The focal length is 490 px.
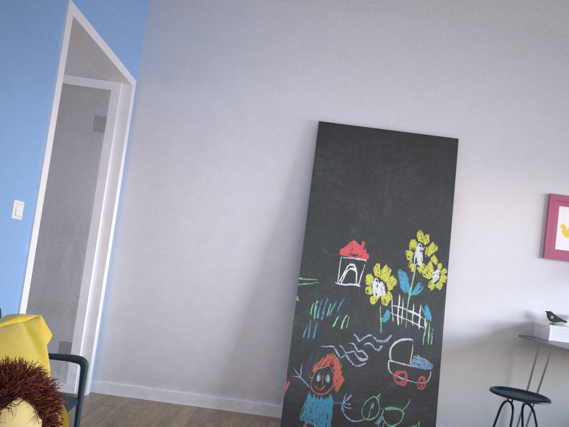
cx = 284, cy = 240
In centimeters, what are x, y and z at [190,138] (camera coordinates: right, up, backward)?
(-65, 70, -339)

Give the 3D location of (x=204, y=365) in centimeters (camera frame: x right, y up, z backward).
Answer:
(-54, -83, -330)

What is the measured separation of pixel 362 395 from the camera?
3.08m

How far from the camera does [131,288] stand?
3.34m

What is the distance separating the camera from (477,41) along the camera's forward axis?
11.2 feet

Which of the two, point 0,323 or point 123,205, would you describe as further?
point 123,205

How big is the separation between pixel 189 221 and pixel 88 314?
897mm

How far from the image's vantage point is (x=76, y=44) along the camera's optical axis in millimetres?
2752

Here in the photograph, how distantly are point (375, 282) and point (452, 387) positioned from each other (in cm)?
89

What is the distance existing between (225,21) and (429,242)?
6.78 ft

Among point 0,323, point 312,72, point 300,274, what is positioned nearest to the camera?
point 0,323

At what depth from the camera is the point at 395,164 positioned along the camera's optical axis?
10.9 ft

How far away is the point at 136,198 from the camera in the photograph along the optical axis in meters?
3.37

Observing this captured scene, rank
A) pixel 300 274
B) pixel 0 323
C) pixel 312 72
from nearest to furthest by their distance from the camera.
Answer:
1. pixel 0 323
2. pixel 300 274
3. pixel 312 72

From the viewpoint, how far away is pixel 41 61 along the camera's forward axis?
219 centimetres

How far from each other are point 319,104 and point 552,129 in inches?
63.4

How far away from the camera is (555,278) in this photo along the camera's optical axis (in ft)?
10.9

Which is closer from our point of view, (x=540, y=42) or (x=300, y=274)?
(x=300, y=274)

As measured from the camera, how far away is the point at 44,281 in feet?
10.5

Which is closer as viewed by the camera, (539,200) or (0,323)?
(0,323)

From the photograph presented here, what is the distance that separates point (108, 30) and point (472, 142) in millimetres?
2427

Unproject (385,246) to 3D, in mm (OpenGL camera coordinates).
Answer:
(661, -39, -3226)

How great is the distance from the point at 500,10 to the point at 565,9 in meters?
0.36
